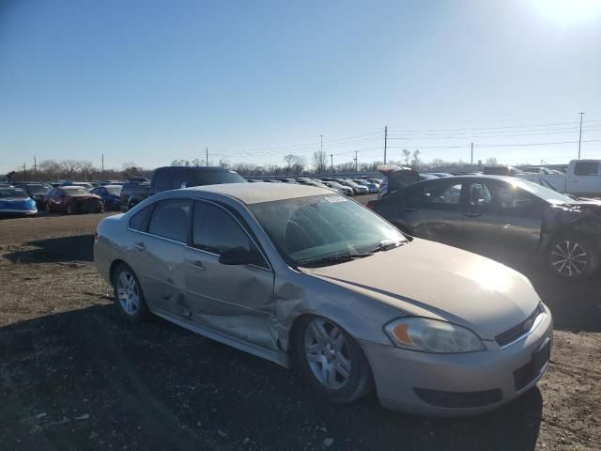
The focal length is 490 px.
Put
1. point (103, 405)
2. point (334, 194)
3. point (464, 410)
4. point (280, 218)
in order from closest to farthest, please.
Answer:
point (464, 410) < point (103, 405) < point (280, 218) < point (334, 194)

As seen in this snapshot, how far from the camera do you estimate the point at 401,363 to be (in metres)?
2.82

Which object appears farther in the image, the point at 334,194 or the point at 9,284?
the point at 9,284

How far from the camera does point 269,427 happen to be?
9.87 ft

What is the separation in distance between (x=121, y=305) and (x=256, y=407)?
2.53 meters

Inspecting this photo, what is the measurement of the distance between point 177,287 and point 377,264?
1.85 m

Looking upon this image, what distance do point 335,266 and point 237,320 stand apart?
3.03ft

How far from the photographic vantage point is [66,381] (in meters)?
3.75

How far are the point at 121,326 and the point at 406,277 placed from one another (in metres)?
3.10

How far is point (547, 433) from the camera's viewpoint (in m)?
2.88

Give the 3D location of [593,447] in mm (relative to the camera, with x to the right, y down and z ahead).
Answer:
(1651, 1253, 2742)

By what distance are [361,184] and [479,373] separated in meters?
47.2

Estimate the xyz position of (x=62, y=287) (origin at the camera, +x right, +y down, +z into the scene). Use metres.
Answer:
(-3.22, 0.85, 6.58)

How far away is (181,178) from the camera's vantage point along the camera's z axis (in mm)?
11430

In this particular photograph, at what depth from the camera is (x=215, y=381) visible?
3654 mm

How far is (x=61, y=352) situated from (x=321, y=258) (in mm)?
2528

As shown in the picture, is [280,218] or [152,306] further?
[152,306]

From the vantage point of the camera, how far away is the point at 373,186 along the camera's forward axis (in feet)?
165

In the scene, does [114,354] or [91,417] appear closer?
[91,417]

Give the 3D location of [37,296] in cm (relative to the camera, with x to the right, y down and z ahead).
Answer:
(-334, 90, 617)

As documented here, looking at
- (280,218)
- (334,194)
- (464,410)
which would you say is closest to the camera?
(464,410)

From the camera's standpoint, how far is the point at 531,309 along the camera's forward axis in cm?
329

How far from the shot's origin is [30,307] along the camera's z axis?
567 centimetres
